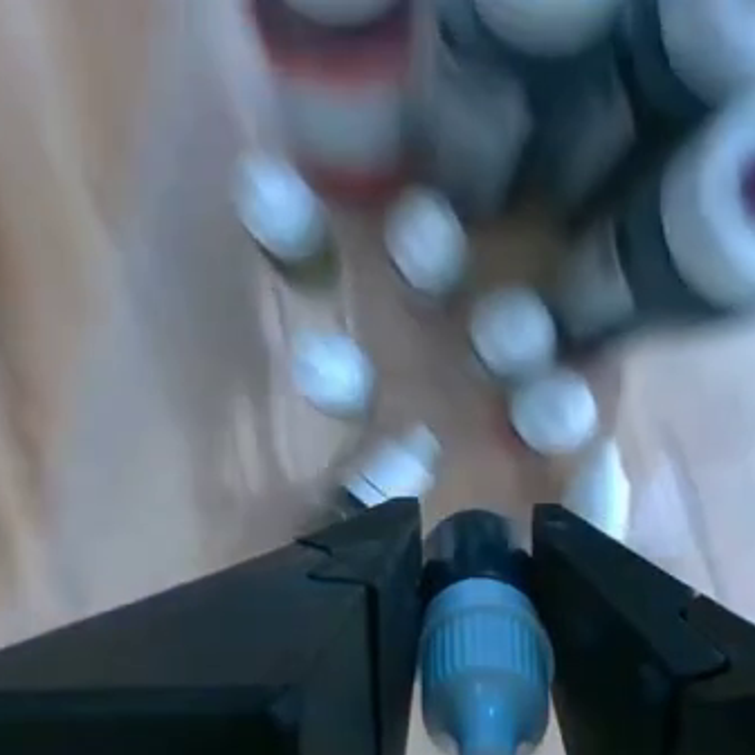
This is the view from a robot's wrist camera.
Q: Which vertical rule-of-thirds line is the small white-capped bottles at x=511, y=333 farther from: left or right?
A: left
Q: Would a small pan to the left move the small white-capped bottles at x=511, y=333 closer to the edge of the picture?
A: yes
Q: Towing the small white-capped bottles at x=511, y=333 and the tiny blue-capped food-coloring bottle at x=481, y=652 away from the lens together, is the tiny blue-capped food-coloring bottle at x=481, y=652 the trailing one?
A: yes
